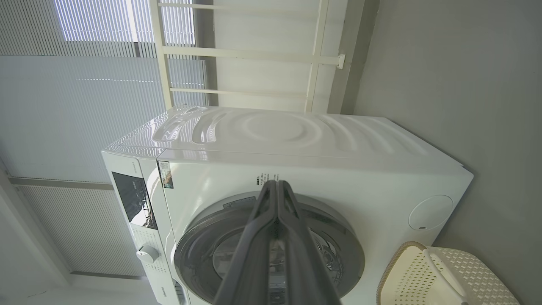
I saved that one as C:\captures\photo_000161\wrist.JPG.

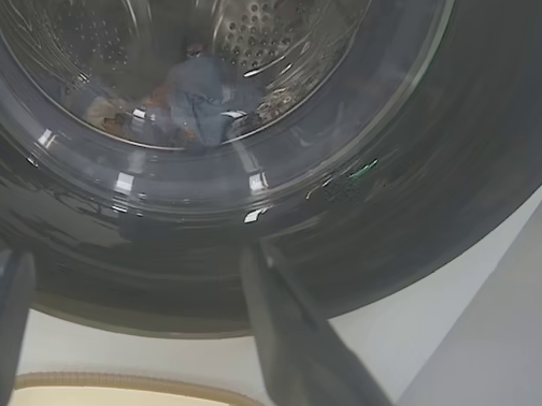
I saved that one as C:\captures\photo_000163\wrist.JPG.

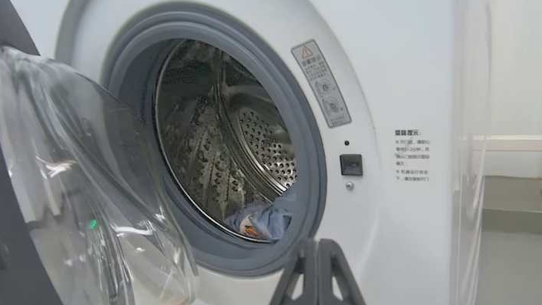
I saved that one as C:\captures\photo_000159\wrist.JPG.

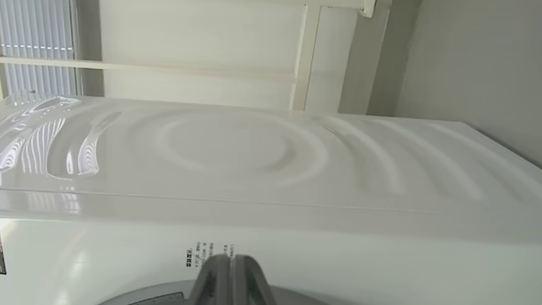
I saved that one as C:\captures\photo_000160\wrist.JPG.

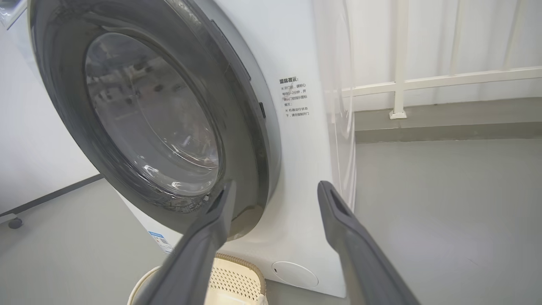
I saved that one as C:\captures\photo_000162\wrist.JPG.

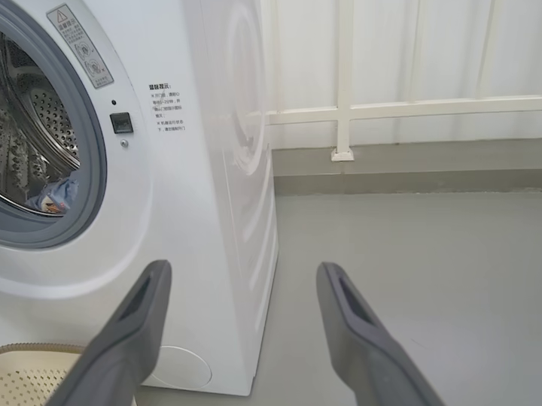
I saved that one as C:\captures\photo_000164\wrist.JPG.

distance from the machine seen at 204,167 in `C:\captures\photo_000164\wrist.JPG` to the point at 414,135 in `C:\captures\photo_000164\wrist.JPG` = 39.3 inches.
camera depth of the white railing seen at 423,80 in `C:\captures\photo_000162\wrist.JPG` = 32.2 inches.
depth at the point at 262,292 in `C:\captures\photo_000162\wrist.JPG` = 14.7 inches.
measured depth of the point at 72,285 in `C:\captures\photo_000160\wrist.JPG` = 15.6 inches.
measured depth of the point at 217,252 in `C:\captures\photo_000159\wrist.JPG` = 20.2 inches.
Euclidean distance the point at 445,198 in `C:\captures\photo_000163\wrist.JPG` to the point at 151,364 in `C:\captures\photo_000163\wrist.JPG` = 10.9 inches.
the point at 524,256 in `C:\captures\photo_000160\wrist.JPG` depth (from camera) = 17.1 inches.
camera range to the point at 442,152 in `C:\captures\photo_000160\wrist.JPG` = 24.2 inches.
